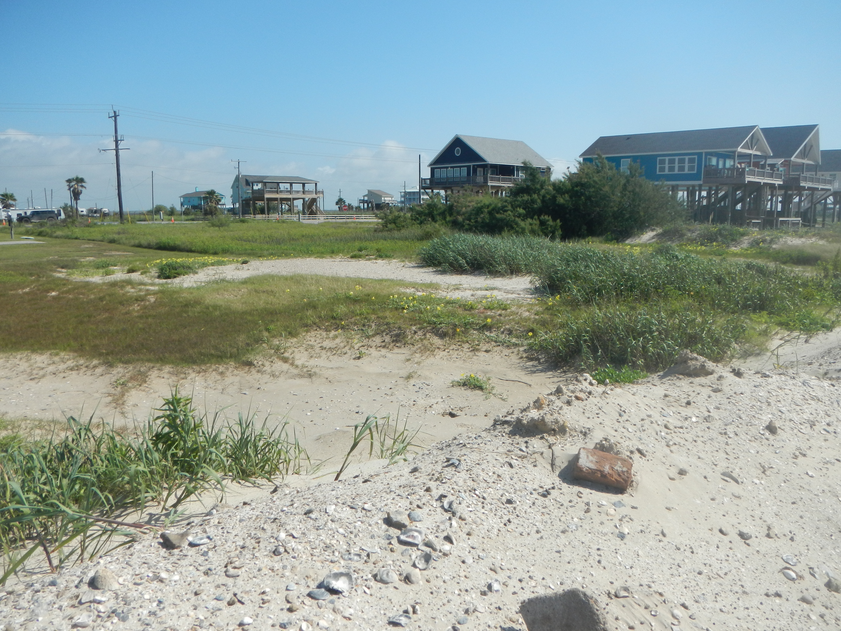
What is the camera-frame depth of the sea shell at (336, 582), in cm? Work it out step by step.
Edges: (319, 583), (353, 585)
Actual span across the line of sight ≈ 9.0 cm
Span in the image = √((353 - 319)² + (585 - 583)²) = 34 px
Focal length ≈ 680 px
Depth = focal length × actual span / span in the image = 680 × 9.0 / 34 = 180.0 cm
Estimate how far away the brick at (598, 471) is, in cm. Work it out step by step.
Edges: (575, 462), (632, 476)
Actual span across the line of sight ≈ 22.8 cm
Span in the image = √((632 - 575)² + (476 - 462)²) = 59 px
Depth = focal length × actual span / span in the image = 680 × 22.8 / 59 = 262.8 cm
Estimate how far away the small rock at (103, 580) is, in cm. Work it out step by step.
Edges: (88, 582), (118, 582)
Actual span across the line of sight ≈ 8.6 cm
Span in the image = 118 - 88 = 30 px
Depth = focal length × actual span / span in the image = 680 × 8.6 / 30 = 194.9 cm
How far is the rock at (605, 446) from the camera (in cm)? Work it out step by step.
Edges: (594, 445), (621, 452)
Actual span across the line of sight ≈ 10.6 cm
Span in the image = √((621 - 594)² + (452 - 445)²) = 28 px
Depth = focal length × actual span / span in the image = 680 × 10.6 / 28 = 257.4 cm
